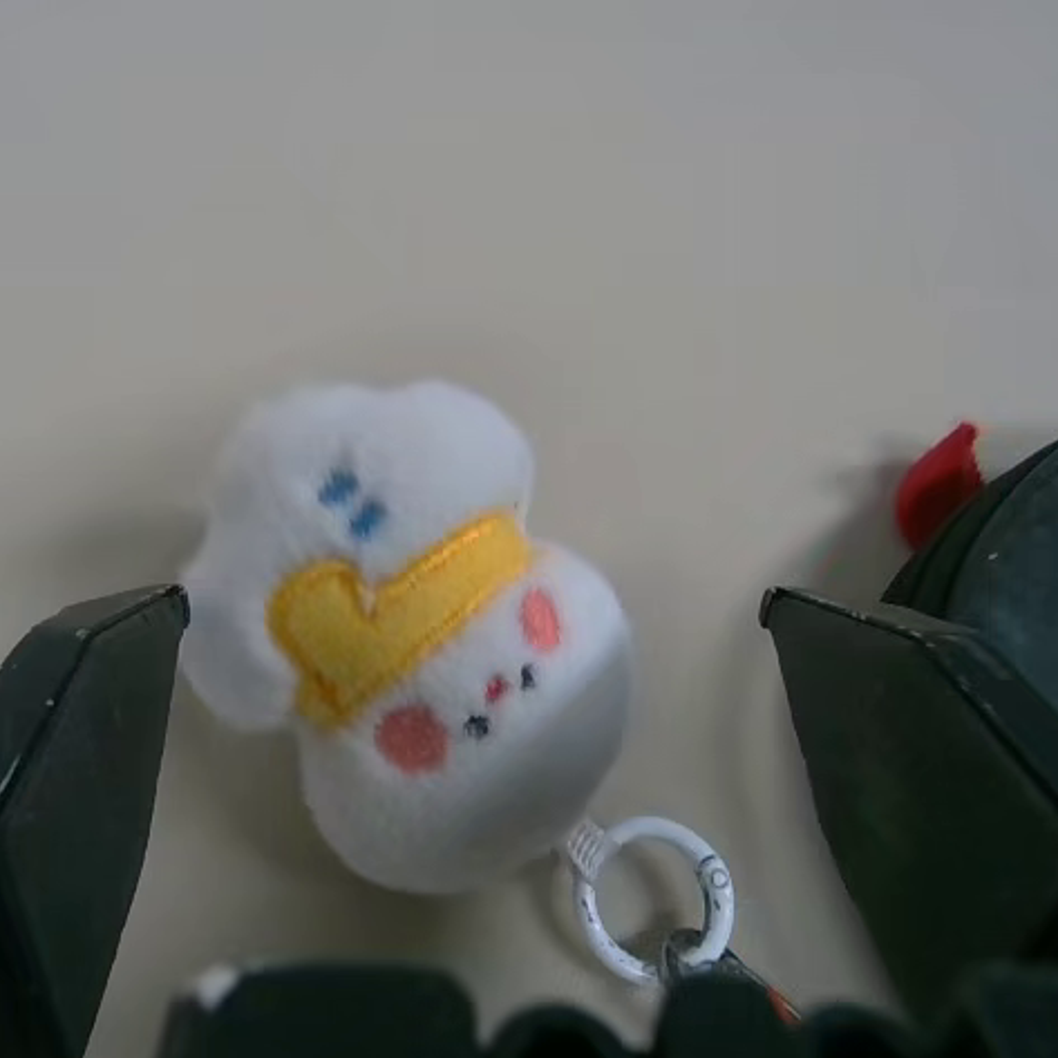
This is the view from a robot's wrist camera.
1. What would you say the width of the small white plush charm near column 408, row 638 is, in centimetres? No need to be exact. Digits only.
5
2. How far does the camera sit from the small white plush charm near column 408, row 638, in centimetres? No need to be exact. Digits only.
11
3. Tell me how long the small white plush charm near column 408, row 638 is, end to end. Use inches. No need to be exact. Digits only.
3
